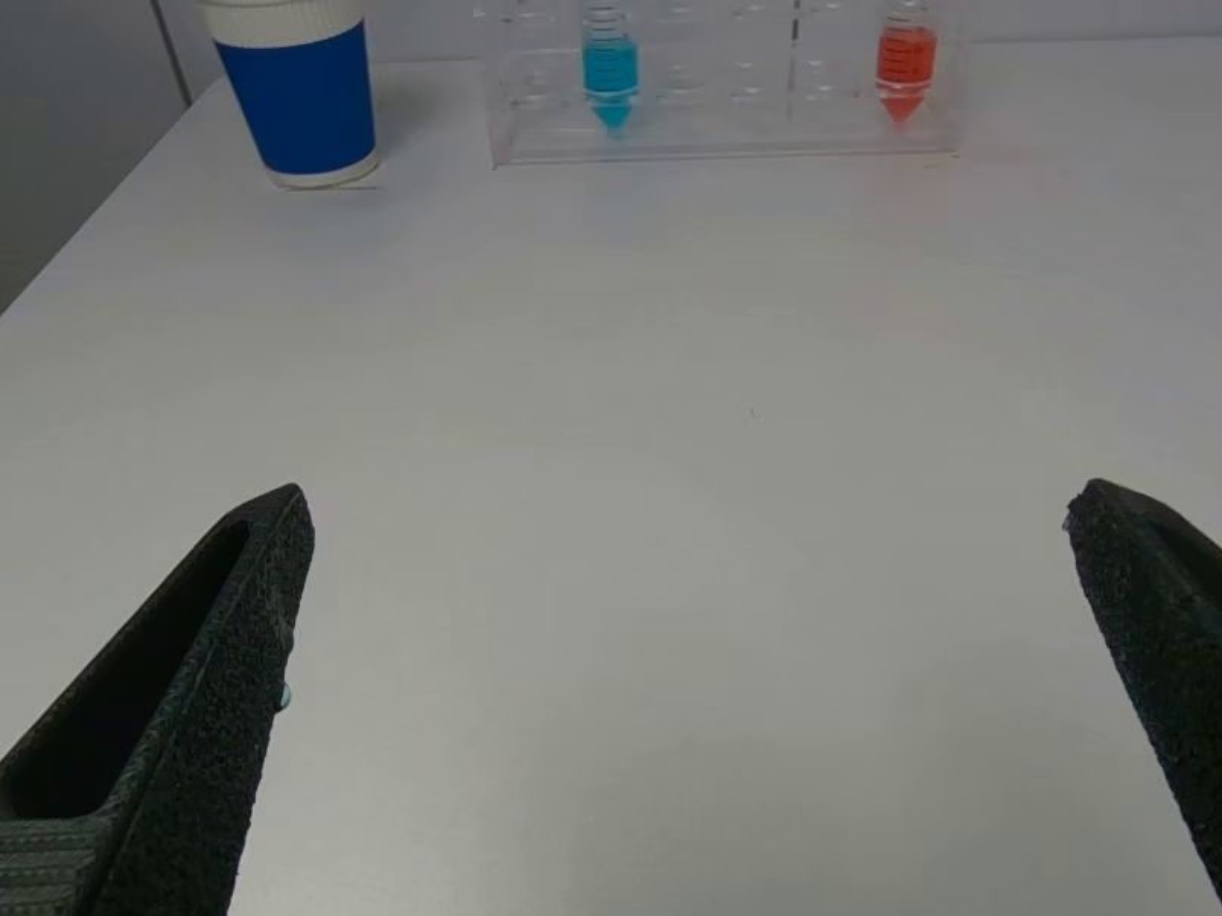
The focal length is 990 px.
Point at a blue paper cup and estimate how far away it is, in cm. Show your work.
Position in the image: (323, 146)
Edges: (238, 96), (368, 83)
Span in the image = √((368 - 238)² + (96 - 83)²) = 131 px
Physical span ≈ 6.2 cm
Depth = focal length × physical span / span in the image = 990 × 6.2 / 131 = 46.9 cm
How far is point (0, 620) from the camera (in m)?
0.291
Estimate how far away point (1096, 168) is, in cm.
47.3
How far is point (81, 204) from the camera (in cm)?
76.6
